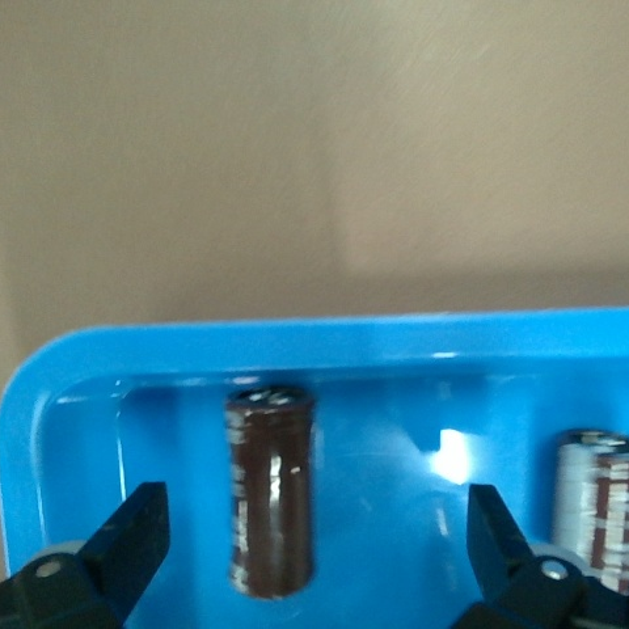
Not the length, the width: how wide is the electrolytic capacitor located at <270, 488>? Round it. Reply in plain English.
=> The span of the electrolytic capacitor located at <270, 488> from edge to edge is 2 cm.
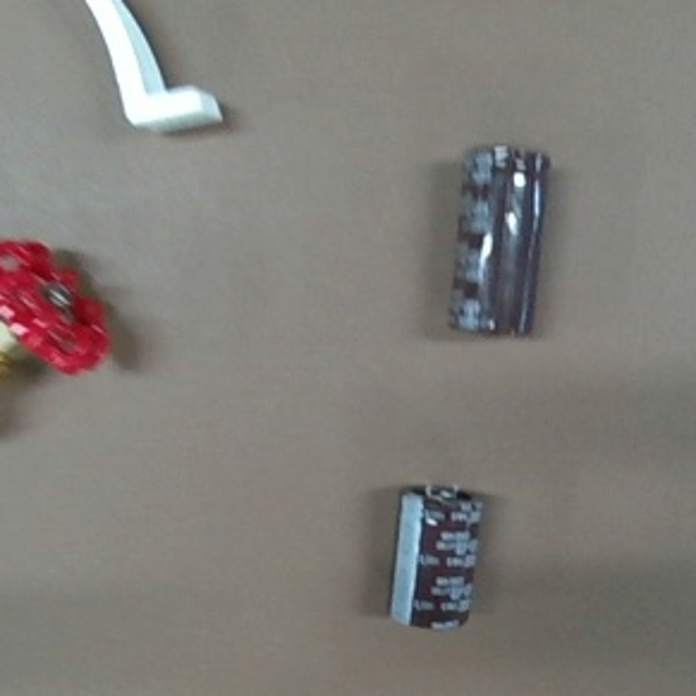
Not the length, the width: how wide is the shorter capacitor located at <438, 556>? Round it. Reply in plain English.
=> The span of the shorter capacitor located at <438, 556> from edge to edge is 3 cm.
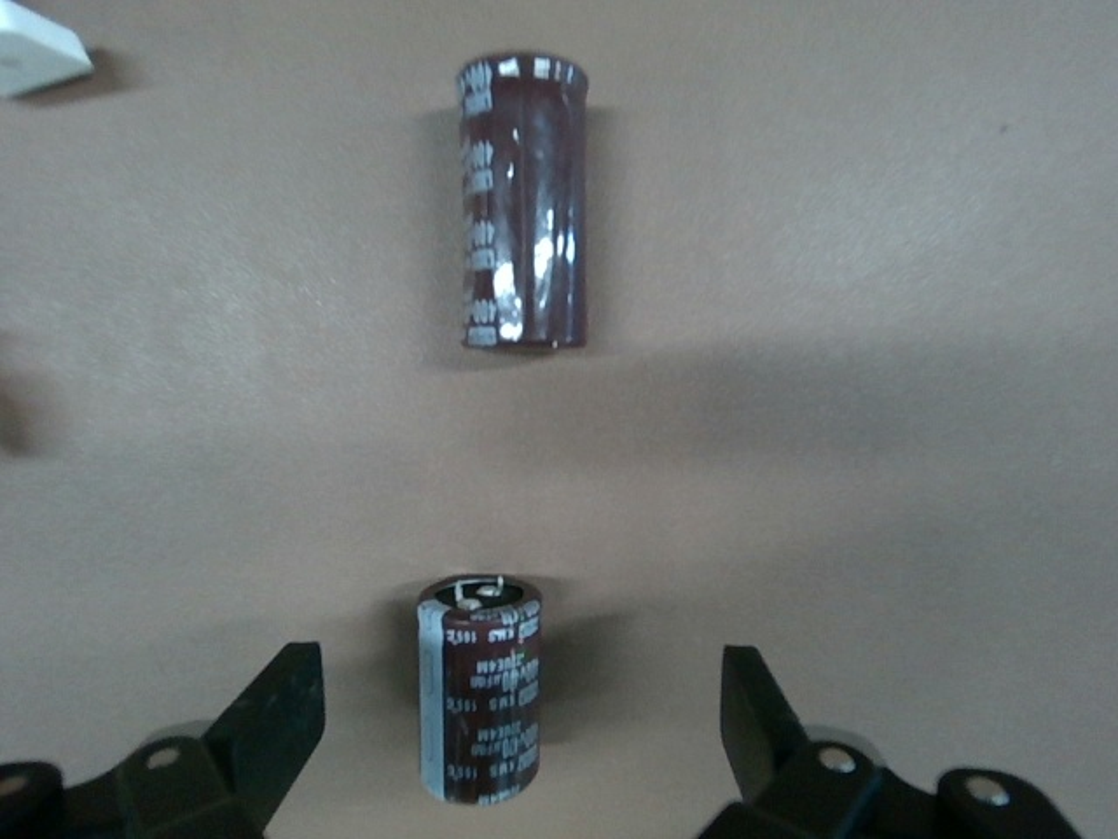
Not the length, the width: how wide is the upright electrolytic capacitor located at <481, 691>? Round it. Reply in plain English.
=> The span of the upright electrolytic capacitor located at <481, 691> from edge to edge is 3 cm.
